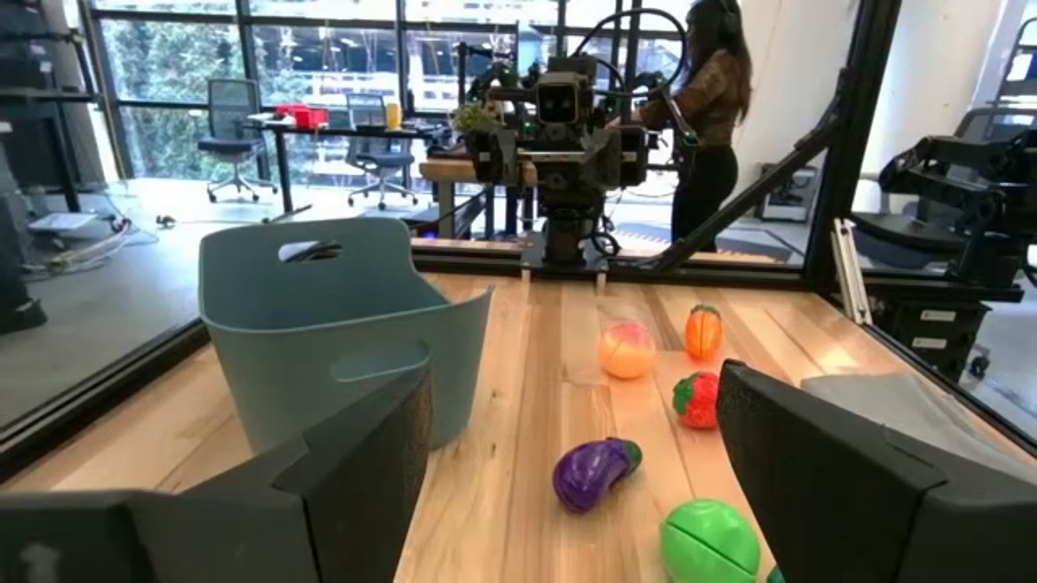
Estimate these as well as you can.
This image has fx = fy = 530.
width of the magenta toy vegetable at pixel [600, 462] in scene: 3.1 cm
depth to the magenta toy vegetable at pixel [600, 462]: 33.5 cm
